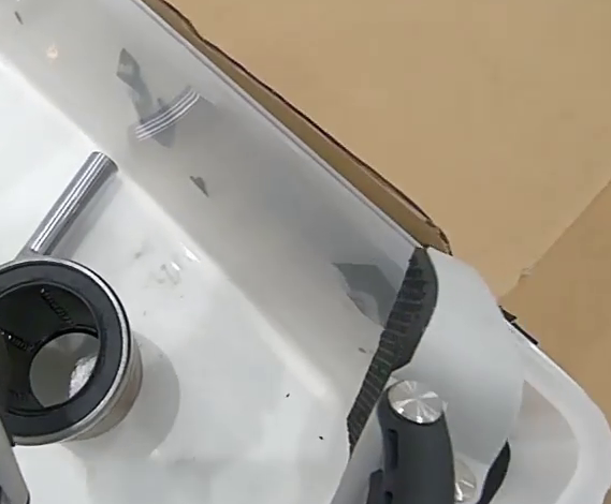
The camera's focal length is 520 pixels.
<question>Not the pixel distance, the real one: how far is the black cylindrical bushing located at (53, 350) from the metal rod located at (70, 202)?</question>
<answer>6.5 cm</answer>
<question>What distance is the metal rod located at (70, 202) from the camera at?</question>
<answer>21.2 cm</answer>
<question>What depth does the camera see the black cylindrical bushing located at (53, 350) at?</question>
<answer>18.6 cm</answer>
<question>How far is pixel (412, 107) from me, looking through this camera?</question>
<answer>19.5 cm</answer>
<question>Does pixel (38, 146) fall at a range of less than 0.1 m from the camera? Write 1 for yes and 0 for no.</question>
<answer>0</answer>
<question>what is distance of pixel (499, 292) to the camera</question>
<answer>17.0 cm</answer>
